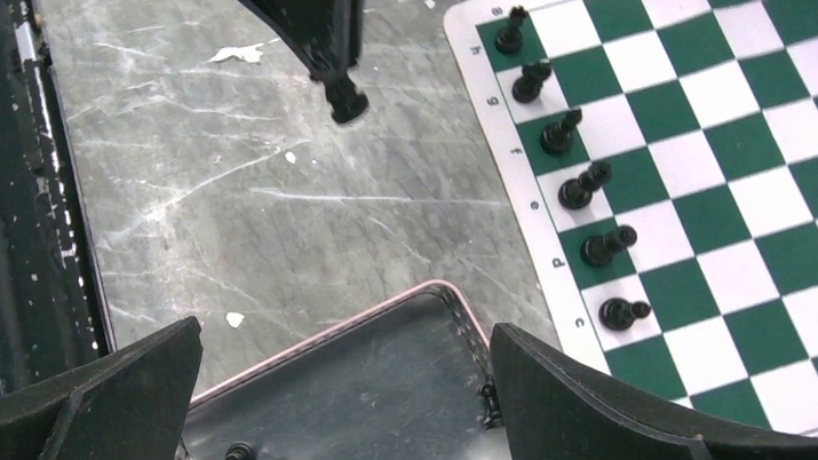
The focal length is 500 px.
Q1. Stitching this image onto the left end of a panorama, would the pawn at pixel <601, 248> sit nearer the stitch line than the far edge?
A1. Yes.

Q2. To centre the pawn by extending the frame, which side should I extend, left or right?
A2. Right.

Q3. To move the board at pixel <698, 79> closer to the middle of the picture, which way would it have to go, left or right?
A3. Left.

